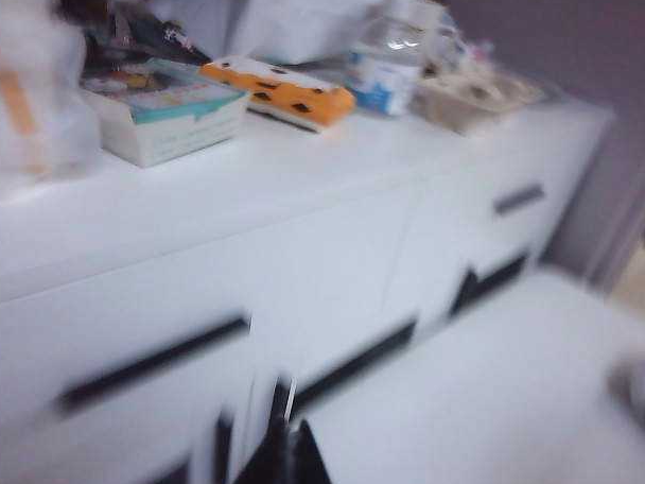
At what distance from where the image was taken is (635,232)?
918mm

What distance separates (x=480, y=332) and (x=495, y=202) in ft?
0.728

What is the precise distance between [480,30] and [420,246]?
60.8cm

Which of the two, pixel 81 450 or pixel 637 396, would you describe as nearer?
pixel 81 450

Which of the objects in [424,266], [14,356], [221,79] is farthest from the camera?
[424,266]

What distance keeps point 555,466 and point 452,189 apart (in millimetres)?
358

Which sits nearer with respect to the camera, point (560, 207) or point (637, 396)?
point (637, 396)

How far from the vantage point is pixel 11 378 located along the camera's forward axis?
11.21 inches

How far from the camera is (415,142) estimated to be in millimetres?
507

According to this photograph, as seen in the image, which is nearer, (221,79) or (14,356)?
(14,356)

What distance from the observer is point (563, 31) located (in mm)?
874

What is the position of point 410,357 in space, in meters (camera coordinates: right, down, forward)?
(0.126, 0.166, 0.693)

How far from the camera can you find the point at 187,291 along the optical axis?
344 mm

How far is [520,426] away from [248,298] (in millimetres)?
433

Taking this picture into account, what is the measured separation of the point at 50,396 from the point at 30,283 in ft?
0.309

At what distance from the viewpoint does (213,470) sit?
50.8cm

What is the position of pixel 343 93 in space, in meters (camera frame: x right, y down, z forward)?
(0.020, -0.140, 0.456)

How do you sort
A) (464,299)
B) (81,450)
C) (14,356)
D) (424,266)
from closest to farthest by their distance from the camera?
(14,356)
(81,450)
(424,266)
(464,299)

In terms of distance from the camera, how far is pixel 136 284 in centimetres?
31.0

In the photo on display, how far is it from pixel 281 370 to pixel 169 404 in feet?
0.439

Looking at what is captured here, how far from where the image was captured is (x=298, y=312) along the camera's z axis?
46.8 cm

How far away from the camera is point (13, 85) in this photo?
0.260 m

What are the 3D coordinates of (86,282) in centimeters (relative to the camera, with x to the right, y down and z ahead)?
(-13.6, 2.4, 28.3)
